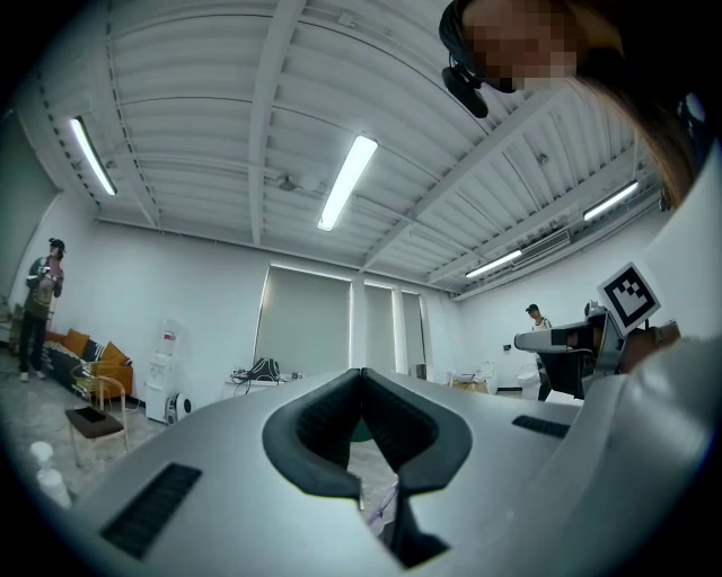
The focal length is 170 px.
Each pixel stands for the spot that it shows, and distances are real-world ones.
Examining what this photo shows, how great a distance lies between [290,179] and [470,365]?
7.092 meters

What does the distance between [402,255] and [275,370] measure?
376.9 centimetres

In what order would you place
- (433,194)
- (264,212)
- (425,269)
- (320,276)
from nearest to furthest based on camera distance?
(433,194)
(264,212)
(320,276)
(425,269)

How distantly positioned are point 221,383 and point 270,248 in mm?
2936

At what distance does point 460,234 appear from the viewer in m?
3.474

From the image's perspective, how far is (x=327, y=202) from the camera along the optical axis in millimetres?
2119

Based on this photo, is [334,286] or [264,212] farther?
[334,286]

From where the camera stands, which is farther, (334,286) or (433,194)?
(334,286)

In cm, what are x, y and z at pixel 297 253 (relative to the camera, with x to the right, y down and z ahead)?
(-144.4, -78.3, 363.8)

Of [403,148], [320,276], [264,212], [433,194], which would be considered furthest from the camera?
[320,276]

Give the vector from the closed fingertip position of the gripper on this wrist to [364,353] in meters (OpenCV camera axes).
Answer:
(0.069, 1.552, 3.895)

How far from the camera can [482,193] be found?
237.9 centimetres

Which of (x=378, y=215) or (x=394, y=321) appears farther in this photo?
(x=394, y=321)

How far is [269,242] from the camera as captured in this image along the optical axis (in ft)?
11.123

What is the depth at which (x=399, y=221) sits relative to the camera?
10.225 feet

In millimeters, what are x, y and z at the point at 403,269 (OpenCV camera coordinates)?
(1232, -535, 4955)

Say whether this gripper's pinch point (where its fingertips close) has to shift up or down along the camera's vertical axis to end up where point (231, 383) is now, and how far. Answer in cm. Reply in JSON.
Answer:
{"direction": "down", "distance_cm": 137.5}

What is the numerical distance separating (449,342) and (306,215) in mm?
5630

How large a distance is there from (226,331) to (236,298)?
2.375 ft

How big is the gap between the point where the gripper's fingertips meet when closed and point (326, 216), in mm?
2587

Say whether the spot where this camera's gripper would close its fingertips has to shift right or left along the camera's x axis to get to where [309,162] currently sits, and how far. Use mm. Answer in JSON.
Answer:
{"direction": "left", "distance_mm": 732}

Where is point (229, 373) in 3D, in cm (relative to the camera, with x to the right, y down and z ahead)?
(-255.3, 166.2, 260.1)

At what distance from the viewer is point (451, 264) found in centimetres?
449.0

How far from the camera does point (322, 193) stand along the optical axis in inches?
97.67

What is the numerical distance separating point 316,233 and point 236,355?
9.754ft

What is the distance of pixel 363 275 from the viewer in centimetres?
475.5

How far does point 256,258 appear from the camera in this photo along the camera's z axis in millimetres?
3542
